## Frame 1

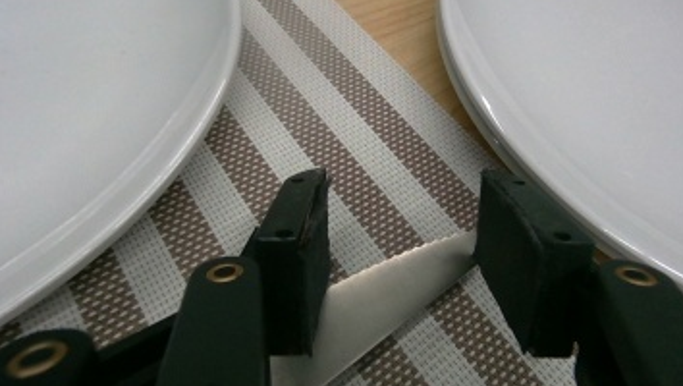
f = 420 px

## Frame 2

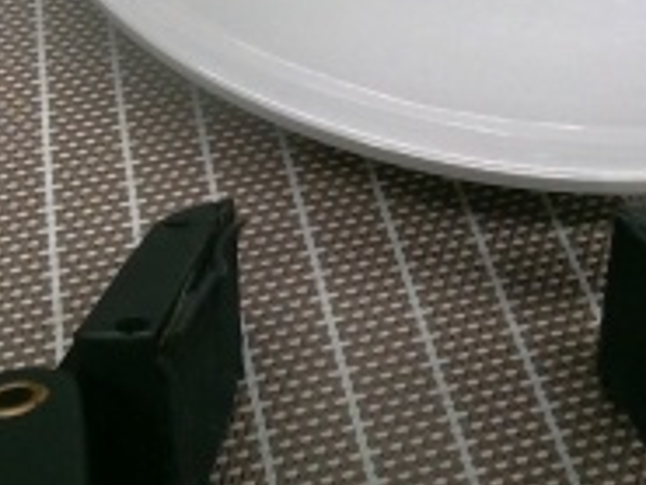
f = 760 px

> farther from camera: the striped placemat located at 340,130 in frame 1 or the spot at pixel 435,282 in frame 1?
The striped placemat located at 340,130 in frame 1 is further.
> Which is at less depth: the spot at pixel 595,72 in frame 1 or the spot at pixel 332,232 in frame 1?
The spot at pixel 332,232 in frame 1 is in front.
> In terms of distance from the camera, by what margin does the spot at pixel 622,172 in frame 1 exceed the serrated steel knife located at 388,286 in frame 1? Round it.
It's 3 cm farther away.
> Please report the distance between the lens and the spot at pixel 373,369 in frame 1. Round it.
About 10 cm.
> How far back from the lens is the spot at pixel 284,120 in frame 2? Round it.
11 cm from the camera.
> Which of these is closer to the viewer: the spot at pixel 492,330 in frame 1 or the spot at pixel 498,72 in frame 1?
Closer: the spot at pixel 492,330 in frame 1
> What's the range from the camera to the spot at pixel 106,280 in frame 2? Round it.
That's 12 cm.
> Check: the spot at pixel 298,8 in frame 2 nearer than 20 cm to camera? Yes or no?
Yes
